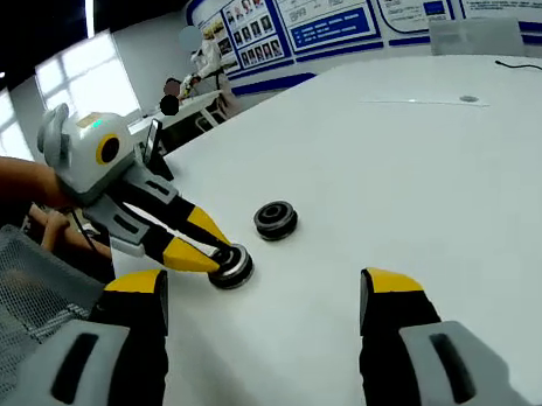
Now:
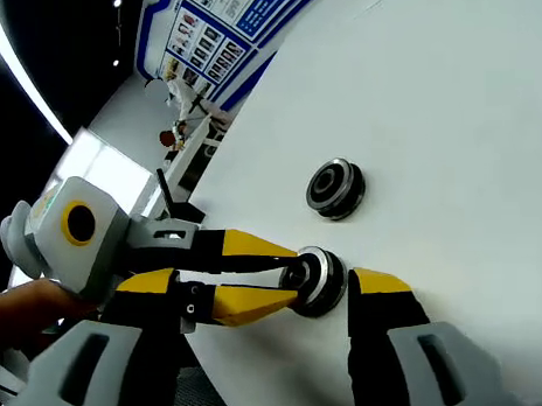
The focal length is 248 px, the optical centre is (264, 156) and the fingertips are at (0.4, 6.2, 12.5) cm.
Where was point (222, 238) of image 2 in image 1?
[191, 209]
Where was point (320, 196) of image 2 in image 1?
[263, 219]
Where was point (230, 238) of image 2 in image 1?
[196, 212]
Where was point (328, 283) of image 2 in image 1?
[237, 272]
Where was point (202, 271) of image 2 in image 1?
[164, 222]
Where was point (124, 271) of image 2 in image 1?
[114, 195]
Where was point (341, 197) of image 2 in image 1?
[275, 227]
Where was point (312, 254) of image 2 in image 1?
[239, 250]
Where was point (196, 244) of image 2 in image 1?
[172, 203]
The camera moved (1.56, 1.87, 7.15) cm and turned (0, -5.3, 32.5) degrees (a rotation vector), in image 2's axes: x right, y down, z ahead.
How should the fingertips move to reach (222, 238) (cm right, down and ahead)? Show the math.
Same point in image 1: (191, 209)
Lens distortion: small
Without the rotation = (191, 209) rotated by (0, 5.3, -32.5) degrees = (253, 232)
Parallax in x = 253 - 222 = 31 px
Pixels from centre = 253 - 264 = -11 px
Depth = (focal length * move right - pixels from centre * move ahead) / parallax = (248 * 1.56 - (-11) * 7.15) / 31 = (386.88 - (-78.65)) / 31 = 465.53 / 31 = 15.0 cm
Right of the camera ~ -2.6 cm
Down from the camera ~ 5.2 cm
From the fingertips = (right, down, depth) - fingertips = (-2.6, 5.2, 15.0) - (0.4, 6.2, 12.5) = (-3.0, -1.0, 2.5) cm
Would closing now pinch that exact spot? no
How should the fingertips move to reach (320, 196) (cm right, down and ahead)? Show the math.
Same point in image 1: (263, 219)
Lens distortion: small
Without the rotation = (263, 219) rotated by (0, 5.3, -32.5) degrees = (319, 204)
Parallax in y = 204 - 196 = 8 px, too small to triangulate
Depth ~ 16.8 cm
Right of the camera = (x - centre x) * depth / focal length = (320 - 264) * 16.8 / 248 = 3.8 cm
Down from the camera = (y - centre y) * depth / focal length = (196 - 156) * 16.8 / 248 = 2.7 cm
From the fingertips = (right, down, depth) - fingertips = (3.8, 2.7, 16.8) - (0.4, 6.2, 12.5) = (3.4, -3.5, 4.3) cm
Would closing now pinch that exact spot? no
